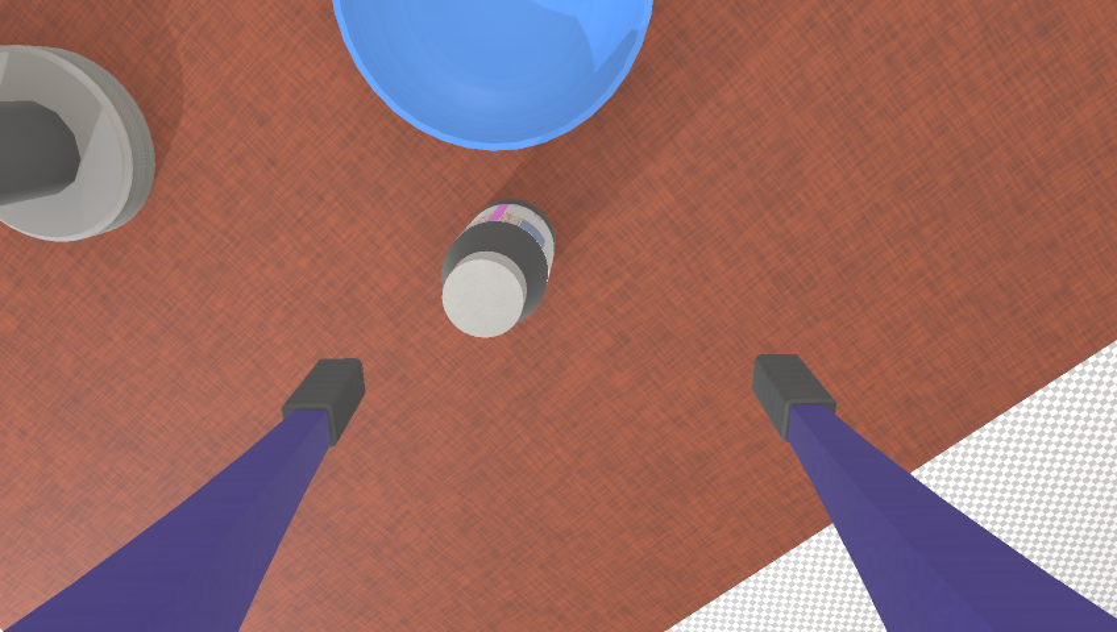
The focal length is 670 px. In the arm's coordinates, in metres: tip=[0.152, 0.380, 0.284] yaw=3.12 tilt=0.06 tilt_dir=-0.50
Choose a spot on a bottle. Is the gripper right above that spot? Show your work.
Bottle: at (498, 267)
Going straight down, the gripper lands at: (580, 201)
Error right in the picture ≈ -0.028 m
Error up in the picture ≈ -0.008 m
Picture right, in the arm's axes = (cos(yaw), sin(yaw)) = (cos(3.12), sin(3.12)) = (-1.000, 0.022)
Picture up, in the arm's axes = (-sin(yaw), cos(yaw)) = (-0.022, -1.000)
Move = error right · picture right + error up · picture up = -0.028 · (-1.000, 0.022) + (-0.008) · (-0.022, -1.000) = (0.028, 0.007) m
Goal = tip + move = (0.152, 0.380) + (0.028, 0.007) = (0.180, 0.387) m
Length of the move = √(0.028² + 0.007²) = 0.029 m
Lined up (within 0.02 m)? 0.029 ≥ 0.02, so no
